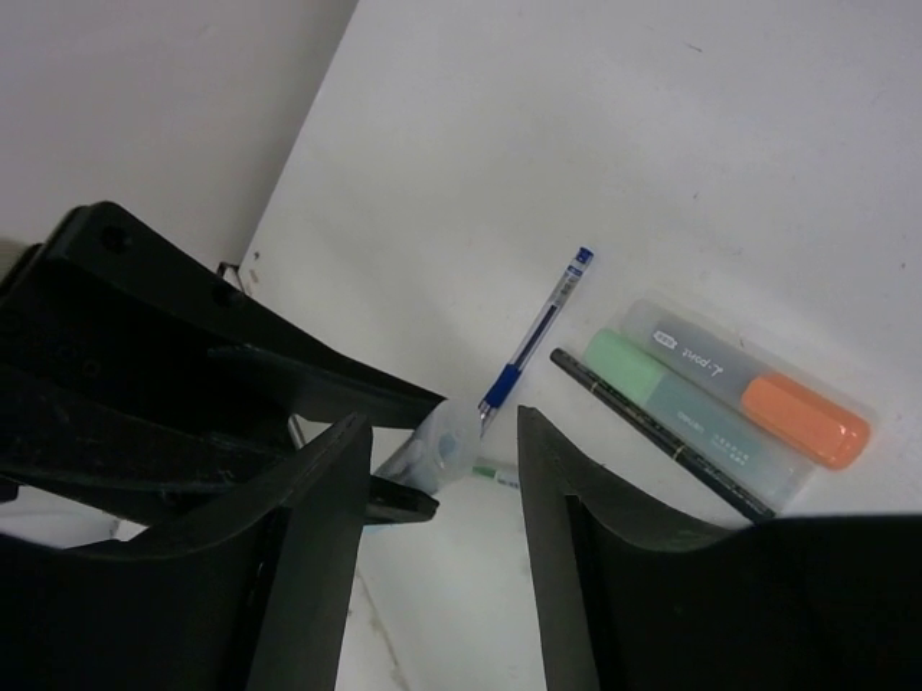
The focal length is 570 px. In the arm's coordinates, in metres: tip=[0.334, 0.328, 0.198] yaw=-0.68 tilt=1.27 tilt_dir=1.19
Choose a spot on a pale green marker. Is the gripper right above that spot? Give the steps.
Pale green marker: pixel (677, 396)
Going straight down, the gripper lands at: (702, 456)
Gap right in the picture ≈ -0.005 m
Gap up in the picture ≈ 0.028 m
Picture right, in the arm's axes = (cos(yaw), sin(yaw)) = (cos(-0.68), sin(-0.68)) = (0.778, -0.629)
Picture up, in the arm's axes = (-sin(yaw), cos(yaw)) = (0.629, 0.778)
Move = gap right * picture right + gap up * picture up = -0.005 * (0.778, -0.629) + 0.028 * (0.629, 0.778) = (0.014, 0.025) m
New position = tip + move = (0.334, 0.328) + (0.014, 0.025) = (0.348, 0.353) m
Distance to move = sqrt(0.014^2 + 0.025^2) = 0.029 m
Lined up (within 0.02 m)? 0.029 >= 0.02, so no
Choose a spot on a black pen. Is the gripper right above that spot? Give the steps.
Black pen: pixel (656, 429)
Going straight down, the gripper lands at: (702, 456)
Gap right in the picture ≈ -0.023 m
Gap up in the picture ≈ 0.015 m
Picture right, in the arm's axes = (cos(yaw), sin(yaw)) = (cos(-0.68), sin(-0.68)) = (0.778, -0.629)
Picture up, in the arm's axes = (-sin(yaw), cos(yaw)) = (0.629, 0.778)
Move = gap right * picture right + gap up * picture up = -0.023 * (0.778, -0.629) + 0.015 * (0.629, 0.778) = (-0.008, 0.026) m
New position = tip + move = (0.334, 0.328) + (-0.008, 0.026) = (0.326, 0.354) m
Distance to move = sqrt((-0.008)^2 + 0.026^2) = 0.027 m
Lined up (within 0.02 m)? 0.027 >= 0.02, so no
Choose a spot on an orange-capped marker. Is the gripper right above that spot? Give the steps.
Orange-capped marker: pixel (749, 389)
Going straight down, the gripper lands at: (702, 456)
Gap right in the picture ≈ 0.028 m
Gap up in the picture ≈ 0.026 m
Picture right, in the arm's axes = (cos(yaw), sin(yaw)) = (cos(-0.68), sin(-0.68)) = (0.778, -0.629)
Picture up, in the arm's axes = (-sin(yaw), cos(yaw)) = (0.629, 0.778)
Move = gap right * picture right + gap up * picture up = 0.028 * (0.778, -0.629) + 0.026 * (0.629, 0.778) = (0.038, 0.003) m
New position = tip + move = (0.334, 0.328) + (0.038, 0.003) = (0.372, 0.331) m
Distance to move = sqrt(0.038^2 + 0.003^2) = 0.038 m
Lined up (within 0.02 m)? 0.038 >= 0.02, so no
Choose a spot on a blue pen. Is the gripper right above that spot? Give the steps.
Blue pen: pixel (536, 334)
Going straight down, the gripper lands at: (702, 456)
Gap right in the picture ≈ -0.093 m
Gap up in the picture ≈ 0.080 m
Picture right, in the arm's axes = (cos(yaw), sin(yaw)) = (cos(-0.68), sin(-0.68)) = (0.778, -0.629)
Picture up, in the arm's axes = (-sin(yaw), cos(yaw)) = (0.629, 0.778)
Move = gap right * picture right + gap up * picture up = -0.093 * (0.778, -0.629) + 0.080 * (0.629, 0.778) = (-0.022, 0.121) m
New position = tip + move = (0.334, 0.328) + (-0.022, 0.121) = (0.312, 0.449) m
Distance to move = sqrt((-0.022)^2 + 0.121^2) = 0.123 m
Lined up (within 0.02 m)? 0.123 >= 0.02, so no
